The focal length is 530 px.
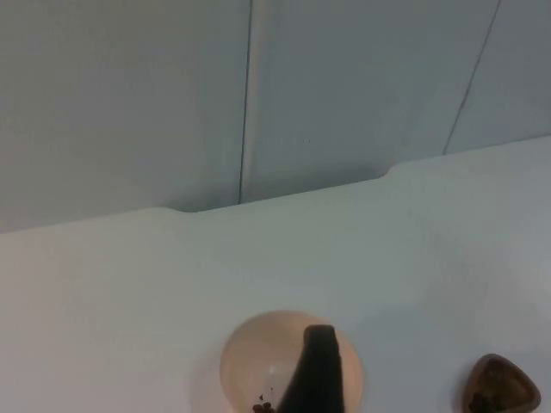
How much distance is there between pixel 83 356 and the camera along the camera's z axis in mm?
590

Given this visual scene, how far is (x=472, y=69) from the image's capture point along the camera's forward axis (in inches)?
33.64

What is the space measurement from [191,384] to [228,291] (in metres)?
0.14

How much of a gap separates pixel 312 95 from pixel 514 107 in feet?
1.44

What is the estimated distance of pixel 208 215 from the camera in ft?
2.59

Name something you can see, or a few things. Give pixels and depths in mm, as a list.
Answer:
- cup [509, 382]: 606 mm
- bowl [244, 360]: 576 mm

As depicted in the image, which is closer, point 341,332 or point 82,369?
point 82,369

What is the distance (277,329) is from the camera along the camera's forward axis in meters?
0.59

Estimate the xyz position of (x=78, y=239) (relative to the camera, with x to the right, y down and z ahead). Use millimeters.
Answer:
(-273, 32, 726)

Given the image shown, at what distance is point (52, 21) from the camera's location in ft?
1.81

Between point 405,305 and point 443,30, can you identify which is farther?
point 443,30

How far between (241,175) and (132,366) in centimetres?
34.0

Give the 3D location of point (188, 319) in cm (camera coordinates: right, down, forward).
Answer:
(-10.9, 12.6, 64.2)

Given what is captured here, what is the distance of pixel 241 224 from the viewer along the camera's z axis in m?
0.78

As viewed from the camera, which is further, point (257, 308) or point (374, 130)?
point (374, 130)

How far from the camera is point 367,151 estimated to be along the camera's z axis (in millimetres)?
893

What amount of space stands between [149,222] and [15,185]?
17.8 cm

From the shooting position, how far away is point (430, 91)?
0.85 m
